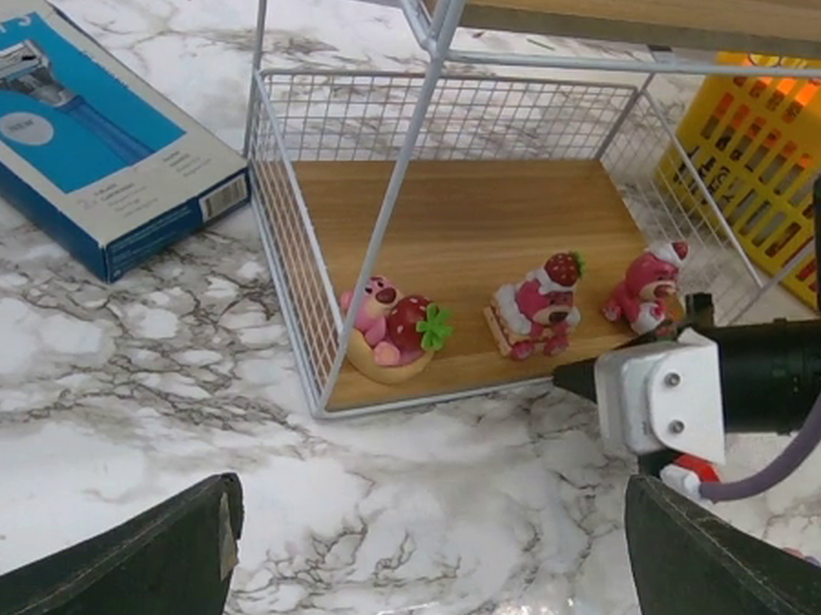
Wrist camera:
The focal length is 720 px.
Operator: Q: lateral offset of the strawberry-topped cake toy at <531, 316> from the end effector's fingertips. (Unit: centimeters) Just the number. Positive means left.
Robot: -5.0
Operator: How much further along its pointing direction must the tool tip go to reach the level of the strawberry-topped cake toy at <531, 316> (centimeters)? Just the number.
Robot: 24.0
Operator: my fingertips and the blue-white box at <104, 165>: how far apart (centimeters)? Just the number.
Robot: 36.8
